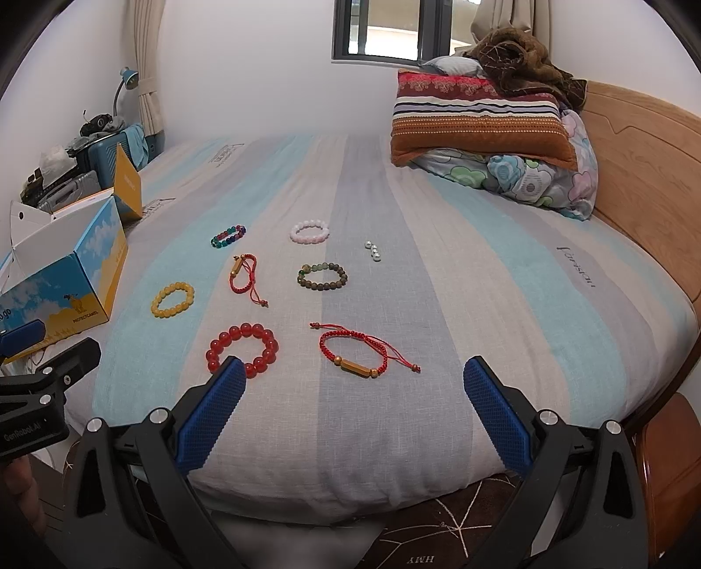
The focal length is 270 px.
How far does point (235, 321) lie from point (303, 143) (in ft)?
3.333

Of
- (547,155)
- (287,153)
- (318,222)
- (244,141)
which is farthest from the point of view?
(244,141)

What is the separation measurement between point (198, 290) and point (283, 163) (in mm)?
691

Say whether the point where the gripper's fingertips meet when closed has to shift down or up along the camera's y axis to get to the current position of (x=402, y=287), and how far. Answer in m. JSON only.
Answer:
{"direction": "up", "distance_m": 0.033}

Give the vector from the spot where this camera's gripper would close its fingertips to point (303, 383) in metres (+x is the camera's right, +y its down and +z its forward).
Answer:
(-0.052, 0.055, 0.109)

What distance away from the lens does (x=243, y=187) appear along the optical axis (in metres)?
0.667

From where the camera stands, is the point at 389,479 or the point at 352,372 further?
the point at 352,372

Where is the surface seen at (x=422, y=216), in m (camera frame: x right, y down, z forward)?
(0.136, -0.147, 0.548)

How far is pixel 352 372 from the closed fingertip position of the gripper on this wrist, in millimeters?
131

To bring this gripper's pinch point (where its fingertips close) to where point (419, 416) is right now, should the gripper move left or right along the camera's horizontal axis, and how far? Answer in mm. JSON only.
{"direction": "right", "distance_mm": 55}

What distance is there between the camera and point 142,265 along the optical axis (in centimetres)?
35.9

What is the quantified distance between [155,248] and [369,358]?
43.7 centimetres

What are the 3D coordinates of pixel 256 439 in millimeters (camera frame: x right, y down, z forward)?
(-87, 132, 193)

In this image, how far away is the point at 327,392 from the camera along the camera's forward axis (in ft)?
0.766

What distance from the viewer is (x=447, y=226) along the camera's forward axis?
514 millimetres

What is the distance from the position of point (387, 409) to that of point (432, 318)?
0.429 ft

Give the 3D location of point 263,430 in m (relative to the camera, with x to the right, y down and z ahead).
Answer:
(-0.081, 0.125, 0.199)

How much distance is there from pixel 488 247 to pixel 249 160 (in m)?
0.890

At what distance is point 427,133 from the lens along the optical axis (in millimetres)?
781

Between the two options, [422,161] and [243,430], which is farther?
[422,161]

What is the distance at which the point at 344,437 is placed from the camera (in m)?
0.204

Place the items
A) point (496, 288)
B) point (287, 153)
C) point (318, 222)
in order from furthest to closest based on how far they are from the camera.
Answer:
1. point (287, 153)
2. point (318, 222)
3. point (496, 288)

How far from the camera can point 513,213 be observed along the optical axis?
637mm

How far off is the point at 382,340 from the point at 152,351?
0.884ft

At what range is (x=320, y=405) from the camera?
22.3 cm

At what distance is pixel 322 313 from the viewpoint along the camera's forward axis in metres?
0.309
